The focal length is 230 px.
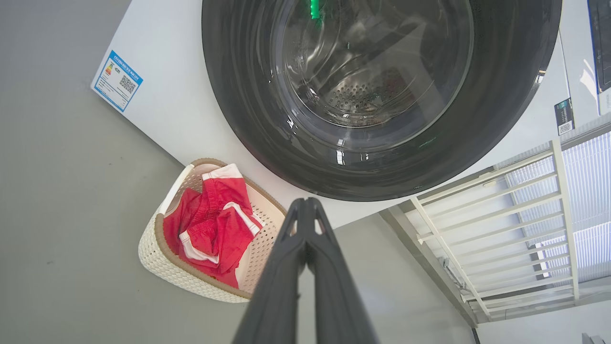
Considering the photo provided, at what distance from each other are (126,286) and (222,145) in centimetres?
31.2

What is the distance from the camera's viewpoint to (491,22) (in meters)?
0.286

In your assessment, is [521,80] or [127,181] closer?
[521,80]

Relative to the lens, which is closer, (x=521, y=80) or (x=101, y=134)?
(x=521, y=80)

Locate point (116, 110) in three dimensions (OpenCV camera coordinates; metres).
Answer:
(-0.392, -0.147, 0.461)

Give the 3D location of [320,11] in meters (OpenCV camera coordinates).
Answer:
(0.021, -0.256, 0.340)

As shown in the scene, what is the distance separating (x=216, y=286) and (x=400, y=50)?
50.2cm

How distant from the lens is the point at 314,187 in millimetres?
471

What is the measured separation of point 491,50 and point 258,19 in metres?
0.340

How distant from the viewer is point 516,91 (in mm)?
313

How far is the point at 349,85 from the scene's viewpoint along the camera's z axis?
1.389 ft

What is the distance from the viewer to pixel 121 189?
42.3 centimetres

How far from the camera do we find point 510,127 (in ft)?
1.124

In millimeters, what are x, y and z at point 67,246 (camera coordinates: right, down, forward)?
(-367, 100, 335)

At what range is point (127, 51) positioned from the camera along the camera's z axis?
0.390 metres

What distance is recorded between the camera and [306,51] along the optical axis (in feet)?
1.267

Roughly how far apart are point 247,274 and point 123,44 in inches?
20.57

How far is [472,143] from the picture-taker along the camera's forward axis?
0.375 metres

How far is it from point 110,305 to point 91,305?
2.6cm

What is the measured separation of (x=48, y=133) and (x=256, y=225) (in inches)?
15.44

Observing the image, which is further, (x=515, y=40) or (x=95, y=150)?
(x=95, y=150)
